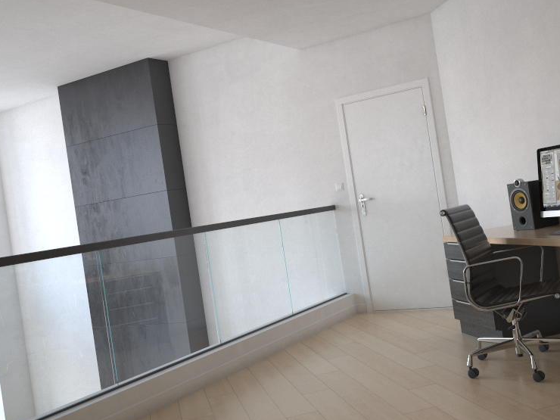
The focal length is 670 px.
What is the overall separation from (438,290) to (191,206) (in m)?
3.02

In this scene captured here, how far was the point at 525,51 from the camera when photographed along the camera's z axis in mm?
4649

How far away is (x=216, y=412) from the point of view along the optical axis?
4036 mm

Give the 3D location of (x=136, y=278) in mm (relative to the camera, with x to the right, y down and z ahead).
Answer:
(-924, 444, 4414)

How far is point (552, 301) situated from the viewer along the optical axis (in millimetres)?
4543

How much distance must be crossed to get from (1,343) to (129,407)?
89 centimetres

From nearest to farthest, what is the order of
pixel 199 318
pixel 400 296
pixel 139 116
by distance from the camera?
pixel 199 318, pixel 400 296, pixel 139 116

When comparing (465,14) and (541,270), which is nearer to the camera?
(541,270)

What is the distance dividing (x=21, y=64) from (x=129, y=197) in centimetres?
179

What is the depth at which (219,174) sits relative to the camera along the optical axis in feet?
24.5

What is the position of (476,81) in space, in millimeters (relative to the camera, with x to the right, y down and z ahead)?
(1602, -1050, 5376)

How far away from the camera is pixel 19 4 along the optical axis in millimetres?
5313

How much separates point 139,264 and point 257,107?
10.2 feet

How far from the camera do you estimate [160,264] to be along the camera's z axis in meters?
4.61

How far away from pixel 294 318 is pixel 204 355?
1147 mm

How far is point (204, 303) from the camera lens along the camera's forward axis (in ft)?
16.2

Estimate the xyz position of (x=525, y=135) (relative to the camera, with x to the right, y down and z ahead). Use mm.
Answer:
(1796, -542, 4803)

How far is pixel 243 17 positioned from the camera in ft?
17.7

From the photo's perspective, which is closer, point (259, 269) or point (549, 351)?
point (549, 351)

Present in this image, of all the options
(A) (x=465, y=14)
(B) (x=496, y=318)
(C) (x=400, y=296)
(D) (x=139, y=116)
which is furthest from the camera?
(D) (x=139, y=116)

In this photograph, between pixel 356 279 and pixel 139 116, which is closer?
pixel 356 279

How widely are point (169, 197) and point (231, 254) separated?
7.97 feet

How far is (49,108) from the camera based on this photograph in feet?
29.1
